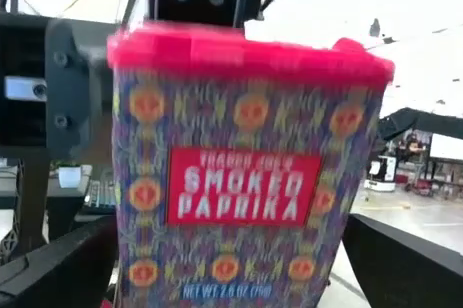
Q: Homework: in the wrist camera image, how far above or below the gripper axis is the container seen at (245,116) (cm)? Just the number. Use signs: + is up.
A: 4.2
Q: The container seen at (245,116) — depth (cm)? Just the number.
A: 7.1
